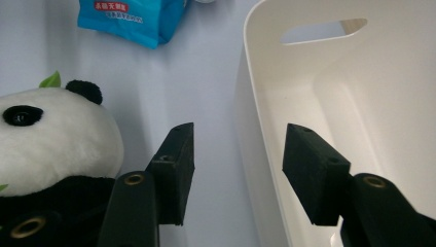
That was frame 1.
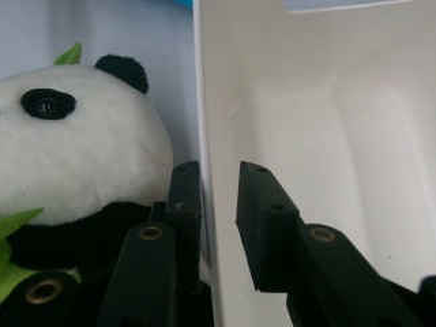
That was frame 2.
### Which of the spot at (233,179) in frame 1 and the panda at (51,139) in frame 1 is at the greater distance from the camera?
spot at (233,179) in frame 1

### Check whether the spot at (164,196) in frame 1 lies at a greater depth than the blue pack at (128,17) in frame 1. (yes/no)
no

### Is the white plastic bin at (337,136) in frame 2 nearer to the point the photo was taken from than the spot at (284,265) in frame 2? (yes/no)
no

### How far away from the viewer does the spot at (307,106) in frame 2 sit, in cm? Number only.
25.1

